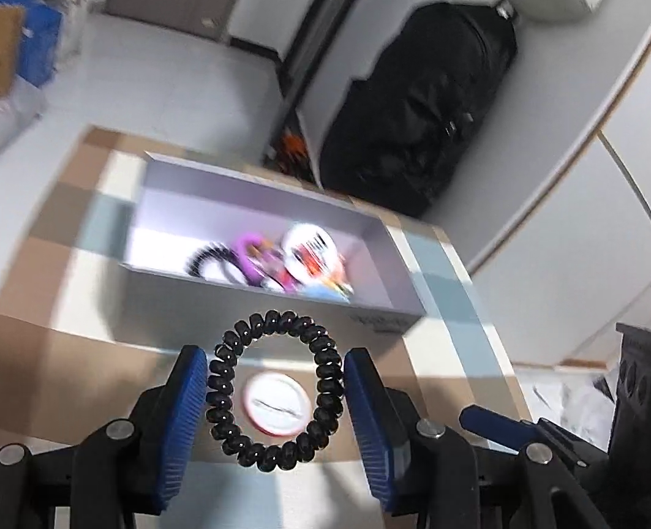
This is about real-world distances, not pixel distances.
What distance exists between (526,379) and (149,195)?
1.243 metres

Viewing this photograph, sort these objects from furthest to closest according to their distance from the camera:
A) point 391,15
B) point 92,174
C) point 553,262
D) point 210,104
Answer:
point 210,104
point 391,15
point 553,262
point 92,174

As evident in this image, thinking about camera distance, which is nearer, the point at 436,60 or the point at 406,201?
the point at 436,60

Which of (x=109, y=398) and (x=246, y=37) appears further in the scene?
(x=246, y=37)

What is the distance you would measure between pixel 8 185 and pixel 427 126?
0.906 m

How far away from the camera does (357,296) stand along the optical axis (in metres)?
0.296

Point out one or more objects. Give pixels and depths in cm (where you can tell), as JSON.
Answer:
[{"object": "black coil hair tie", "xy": [274, 391]}, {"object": "silver box", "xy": [274, 299], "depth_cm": 18.1}]

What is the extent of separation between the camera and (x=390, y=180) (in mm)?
601

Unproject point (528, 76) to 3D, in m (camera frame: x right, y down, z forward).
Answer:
(0.338, -0.295, 0.490)

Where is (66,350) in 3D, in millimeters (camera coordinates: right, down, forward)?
(-133, 46, 159)

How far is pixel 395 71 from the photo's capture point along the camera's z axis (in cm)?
57.1

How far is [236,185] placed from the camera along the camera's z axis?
239 millimetres

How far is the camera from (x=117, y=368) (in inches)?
6.68

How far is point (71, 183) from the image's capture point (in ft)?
0.765

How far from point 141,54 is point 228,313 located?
184.8cm

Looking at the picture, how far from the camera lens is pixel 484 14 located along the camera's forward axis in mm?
484

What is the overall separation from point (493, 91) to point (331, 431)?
583 mm

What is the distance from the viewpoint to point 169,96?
127.5cm
